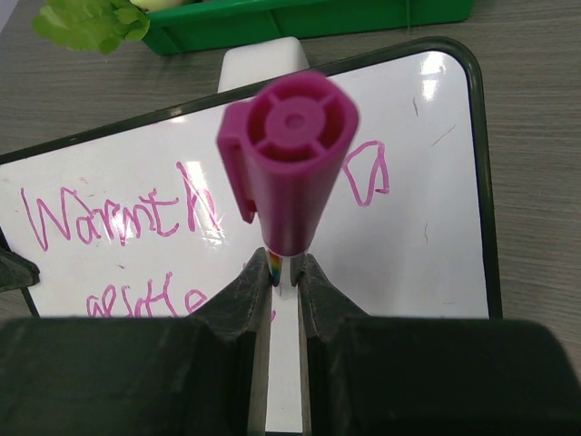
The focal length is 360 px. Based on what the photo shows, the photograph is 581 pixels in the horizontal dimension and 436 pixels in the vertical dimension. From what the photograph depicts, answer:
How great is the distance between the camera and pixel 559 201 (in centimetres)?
23.8

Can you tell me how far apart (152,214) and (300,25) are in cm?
24.1

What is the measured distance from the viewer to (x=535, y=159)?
0.251 metres

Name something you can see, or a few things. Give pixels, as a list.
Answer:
- pink marker [290,163]

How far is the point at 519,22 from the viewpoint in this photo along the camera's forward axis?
0.288 meters

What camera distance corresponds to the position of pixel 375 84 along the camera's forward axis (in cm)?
15.1

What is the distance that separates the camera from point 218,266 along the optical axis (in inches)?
7.82

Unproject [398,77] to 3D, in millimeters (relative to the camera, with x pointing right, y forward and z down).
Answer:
(45, 148, -59)

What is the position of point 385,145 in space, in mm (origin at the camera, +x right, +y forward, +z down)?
(42, 158, -32)

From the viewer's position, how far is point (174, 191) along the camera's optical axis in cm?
19.1

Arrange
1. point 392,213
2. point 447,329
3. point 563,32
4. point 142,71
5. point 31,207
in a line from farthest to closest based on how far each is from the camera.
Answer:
point 142,71 > point 563,32 > point 31,207 > point 392,213 > point 447,329

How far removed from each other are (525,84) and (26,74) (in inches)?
24.48

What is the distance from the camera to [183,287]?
0.209m

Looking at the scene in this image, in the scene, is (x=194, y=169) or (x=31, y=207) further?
(x=31, y=207)

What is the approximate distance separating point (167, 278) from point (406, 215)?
140 mm

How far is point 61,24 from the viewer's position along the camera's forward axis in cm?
33.2

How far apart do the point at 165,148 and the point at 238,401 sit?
15.2 centimetres

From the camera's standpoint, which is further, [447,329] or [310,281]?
[310,281]
